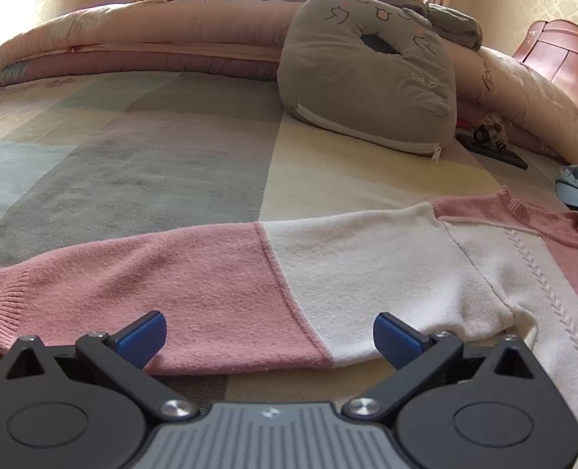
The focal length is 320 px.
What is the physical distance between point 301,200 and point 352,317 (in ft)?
0.431

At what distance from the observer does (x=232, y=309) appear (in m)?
0.177

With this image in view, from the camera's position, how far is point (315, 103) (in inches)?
16.53

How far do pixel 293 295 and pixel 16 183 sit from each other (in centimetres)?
31.3

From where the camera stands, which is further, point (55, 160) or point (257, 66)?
point (257, 66)

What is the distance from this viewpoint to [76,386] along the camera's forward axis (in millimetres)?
57

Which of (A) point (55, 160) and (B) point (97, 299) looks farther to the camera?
(A) point (55, 160)

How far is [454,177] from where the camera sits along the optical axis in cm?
39.8

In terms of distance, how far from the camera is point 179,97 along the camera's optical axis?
0.478m

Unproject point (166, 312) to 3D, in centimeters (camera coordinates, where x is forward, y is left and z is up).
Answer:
(16.6, 6.8, -4.4)

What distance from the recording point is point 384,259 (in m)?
0.236

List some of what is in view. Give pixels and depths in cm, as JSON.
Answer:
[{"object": "patchwork bedspread", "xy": [124, 156], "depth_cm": 30.7}, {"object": "pink-and-white knit sweater", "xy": [359, 267], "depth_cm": 22.3}]

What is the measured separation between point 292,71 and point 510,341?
1.446 feet

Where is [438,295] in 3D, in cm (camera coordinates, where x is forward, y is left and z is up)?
(21.5, -11.1, -4.5)

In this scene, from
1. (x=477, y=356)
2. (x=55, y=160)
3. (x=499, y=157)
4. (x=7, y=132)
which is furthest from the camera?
(x=499, y=157)

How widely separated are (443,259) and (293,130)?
0.862 feet

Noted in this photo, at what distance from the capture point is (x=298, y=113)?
1.442 ft

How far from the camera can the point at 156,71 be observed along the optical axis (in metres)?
0.626
